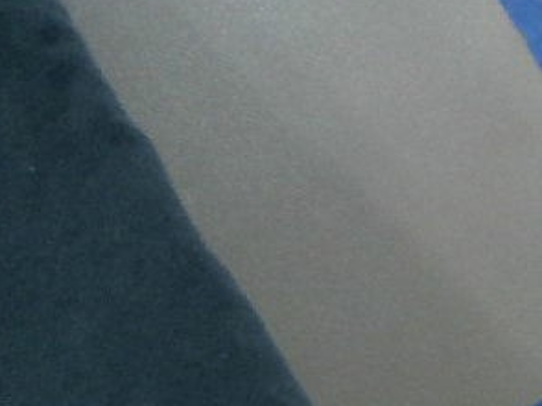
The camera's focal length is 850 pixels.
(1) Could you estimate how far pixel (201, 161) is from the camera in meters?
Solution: 0.219
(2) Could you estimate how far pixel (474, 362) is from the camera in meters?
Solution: 0.201
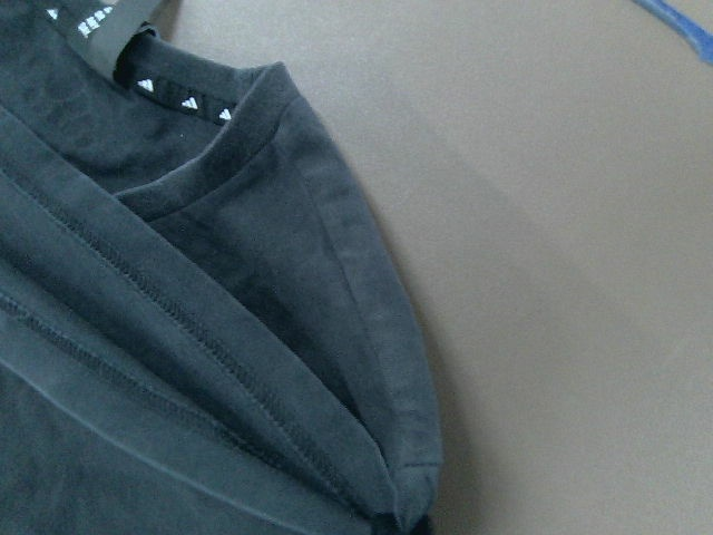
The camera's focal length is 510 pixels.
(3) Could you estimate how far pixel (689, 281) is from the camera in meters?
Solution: 0.189
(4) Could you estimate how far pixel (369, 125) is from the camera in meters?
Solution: 0.209
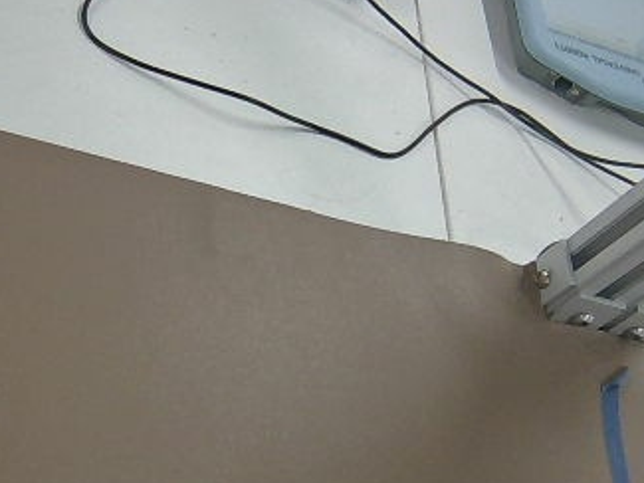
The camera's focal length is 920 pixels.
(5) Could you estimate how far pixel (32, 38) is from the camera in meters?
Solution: 0.547
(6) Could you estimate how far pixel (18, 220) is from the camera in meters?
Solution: 0.347
